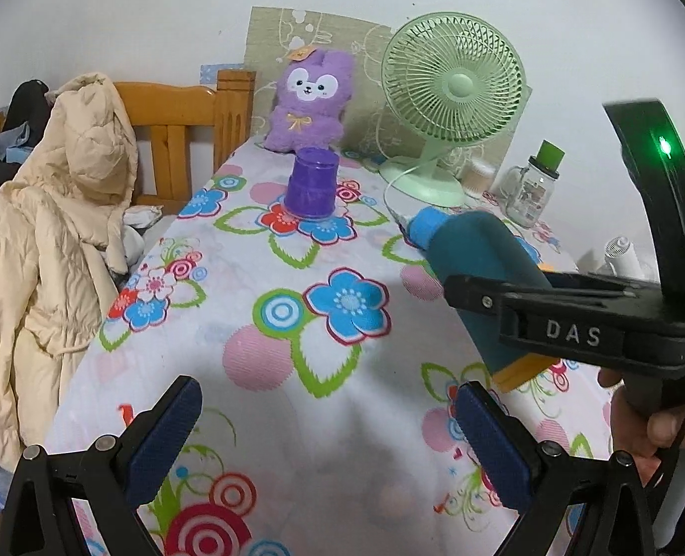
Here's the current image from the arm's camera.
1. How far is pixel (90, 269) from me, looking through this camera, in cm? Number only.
33.0
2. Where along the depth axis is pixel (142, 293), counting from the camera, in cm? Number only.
24.0
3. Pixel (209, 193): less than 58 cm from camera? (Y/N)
Y
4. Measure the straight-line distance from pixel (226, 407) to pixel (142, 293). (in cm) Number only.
13.9
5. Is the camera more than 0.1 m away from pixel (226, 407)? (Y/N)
Y
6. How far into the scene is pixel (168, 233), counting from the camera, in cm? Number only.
30.7
